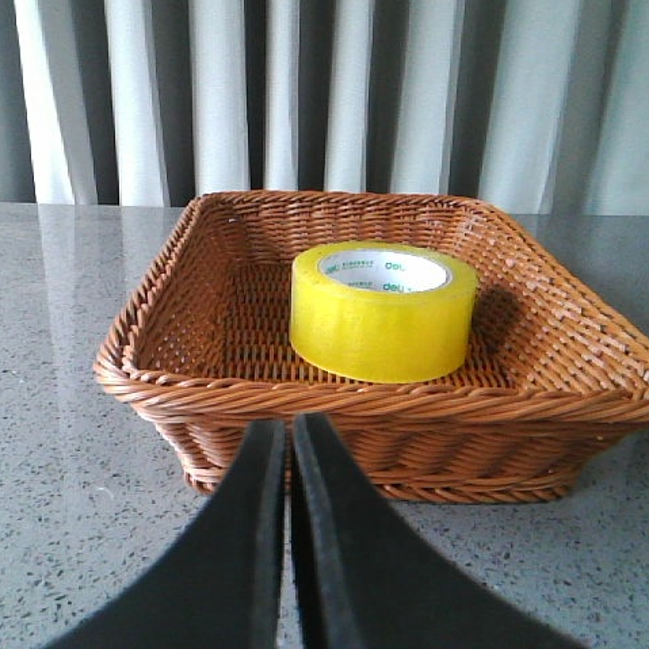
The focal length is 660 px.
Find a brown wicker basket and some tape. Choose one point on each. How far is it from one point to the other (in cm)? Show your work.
Brown wicker basket: at (560, 377), depth ≈ 34.3 cm
Tape: at (378, 309), depth ≈ 35.6 cm
Gap across the image ≈ 9.8 cm
Depth gap = 35.6 − 34.3 = 1.3 cm
Distance = √(gap across the image² + depth gap²) = √(9.8² + 1.3²) = 9.9 cm
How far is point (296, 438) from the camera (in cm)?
10.2
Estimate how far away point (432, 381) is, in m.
0.378
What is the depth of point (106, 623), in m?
0.061
